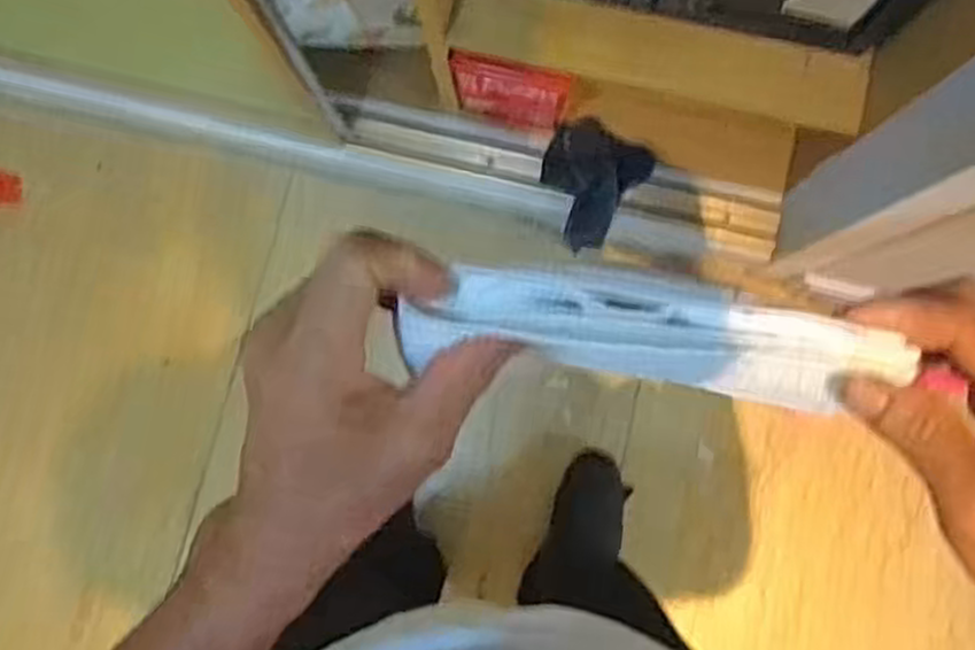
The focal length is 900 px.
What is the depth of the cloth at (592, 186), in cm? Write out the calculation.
Edges: (642, 145), (569, 251)
Actual size ~ 17.0 cm
Size in the image = sqrt((642 - 569)**2 + (251 - 145)**2) = 129 px
Depth = focal length * actual size / size in the image = 900 * 17.0 / 129 = 118.6 cm
